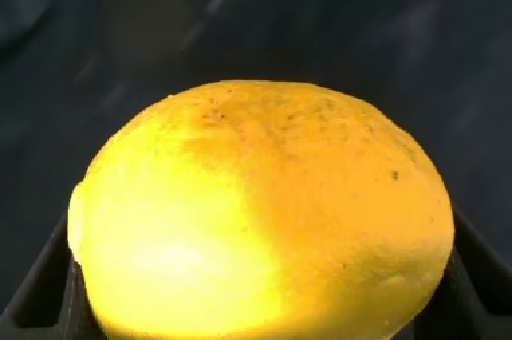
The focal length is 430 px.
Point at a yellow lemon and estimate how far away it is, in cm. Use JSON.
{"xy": [260, 217], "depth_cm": 6.6}
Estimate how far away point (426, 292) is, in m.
0.08
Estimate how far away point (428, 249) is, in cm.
7.6
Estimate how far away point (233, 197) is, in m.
0.07
